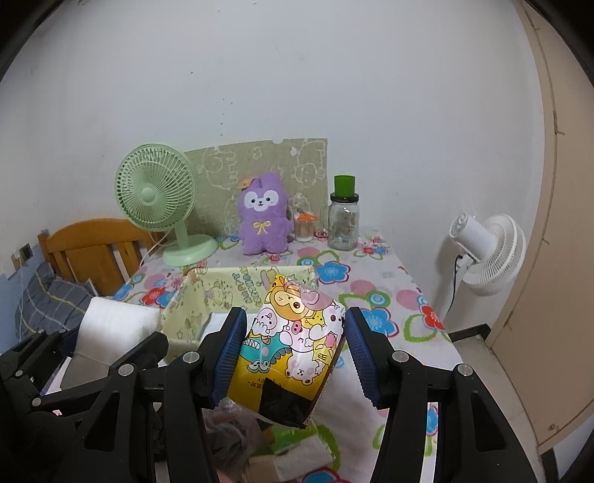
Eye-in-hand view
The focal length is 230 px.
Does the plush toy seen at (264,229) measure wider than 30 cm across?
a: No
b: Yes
a
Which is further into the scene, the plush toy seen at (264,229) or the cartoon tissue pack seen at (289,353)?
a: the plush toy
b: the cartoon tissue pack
a
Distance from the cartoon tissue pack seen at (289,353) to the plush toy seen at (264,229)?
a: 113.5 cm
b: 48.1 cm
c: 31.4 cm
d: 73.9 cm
b
